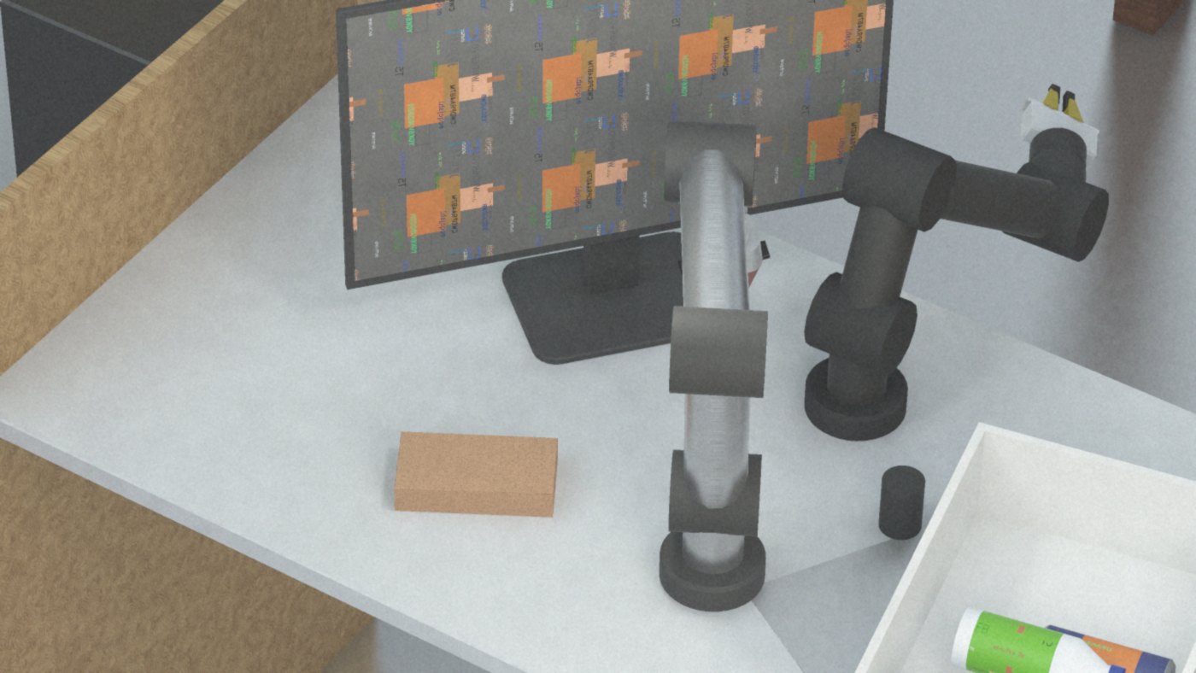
The estimated depth of the spot at pixel x=595, y=268 from the camera is 4.85 metres.
The estimated depth of the monitor at x=583, y=140 from the camera is 4.71 metres.
The estimated depth of the cylinder at x=901, y=502 from the camera is 4.57 metres.
The estimated depth of the box at x=476, y=474 from the camera is 4.63 metres.
The estimated depth of the spot at pixel x=919, y=617 from the camera is 4.49 metres.
The estimated depth of the spot at pixel x=511, y=68 from the camera is 4.62 metres.
